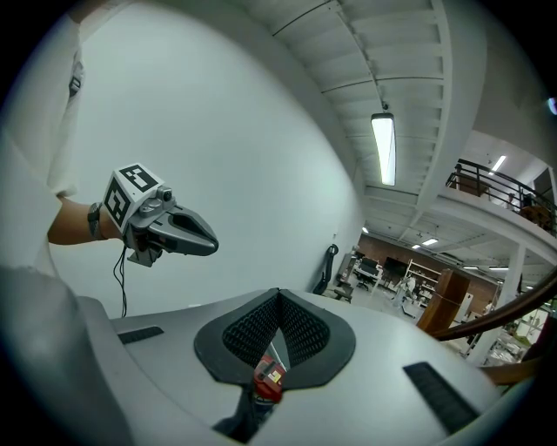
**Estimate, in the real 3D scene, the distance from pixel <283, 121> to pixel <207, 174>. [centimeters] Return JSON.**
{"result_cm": 66.3}

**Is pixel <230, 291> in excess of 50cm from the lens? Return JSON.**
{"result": true}

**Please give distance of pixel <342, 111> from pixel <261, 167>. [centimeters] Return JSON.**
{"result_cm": 124.8}

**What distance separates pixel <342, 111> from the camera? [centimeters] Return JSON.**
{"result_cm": 112.3}

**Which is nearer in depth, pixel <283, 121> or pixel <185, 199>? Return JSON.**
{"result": "pixel <185, 199>"}

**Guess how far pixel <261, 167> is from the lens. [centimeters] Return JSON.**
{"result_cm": 82.4}

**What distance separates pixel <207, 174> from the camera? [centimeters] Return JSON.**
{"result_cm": 62.2}

